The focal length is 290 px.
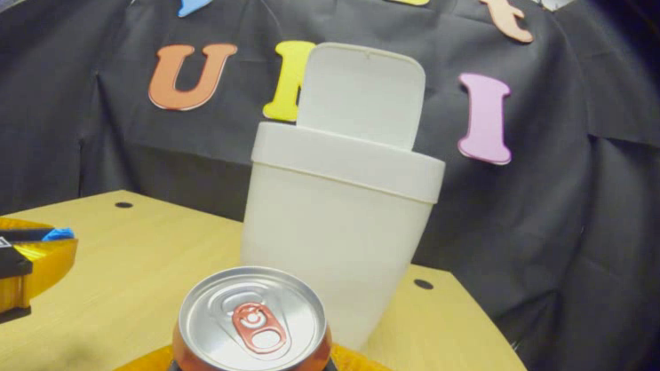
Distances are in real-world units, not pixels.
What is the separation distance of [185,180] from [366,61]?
687 mm

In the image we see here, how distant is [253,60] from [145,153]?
1.649 feet

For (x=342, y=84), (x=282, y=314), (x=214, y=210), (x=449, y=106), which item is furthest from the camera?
(x=214, y=210)

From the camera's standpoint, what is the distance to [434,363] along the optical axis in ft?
1.065

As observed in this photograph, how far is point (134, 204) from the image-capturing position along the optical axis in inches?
27.47

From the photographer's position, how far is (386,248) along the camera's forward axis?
26.0 cm

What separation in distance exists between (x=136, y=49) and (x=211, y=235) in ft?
2.878

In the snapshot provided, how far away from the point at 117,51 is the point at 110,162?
0.523 meters

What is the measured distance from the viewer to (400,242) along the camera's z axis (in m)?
0.260

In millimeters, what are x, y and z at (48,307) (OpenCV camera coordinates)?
(-326, 158, 182)

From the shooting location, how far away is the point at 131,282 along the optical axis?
32.4 cm

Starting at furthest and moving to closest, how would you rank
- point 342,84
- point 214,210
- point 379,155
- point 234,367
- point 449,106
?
point 214,210 → point 449,106 → point 342,84 → point 379,155 → point 234,367

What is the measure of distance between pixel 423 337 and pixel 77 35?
4.622 feet

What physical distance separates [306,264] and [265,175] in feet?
0.341

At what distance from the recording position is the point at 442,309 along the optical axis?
1.705 ft

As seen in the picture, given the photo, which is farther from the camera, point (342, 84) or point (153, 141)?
point (153, 141)

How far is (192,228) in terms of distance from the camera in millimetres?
624

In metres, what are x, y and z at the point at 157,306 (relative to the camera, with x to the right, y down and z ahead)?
(-0.219, 0.179, 0.292)

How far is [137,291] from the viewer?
1.013 ft

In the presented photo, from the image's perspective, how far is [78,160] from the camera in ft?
2.558

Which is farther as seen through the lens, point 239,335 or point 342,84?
point 342,84

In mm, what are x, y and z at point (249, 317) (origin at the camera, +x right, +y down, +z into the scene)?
(-28, 55, 92)

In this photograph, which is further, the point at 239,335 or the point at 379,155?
the point at 379,155
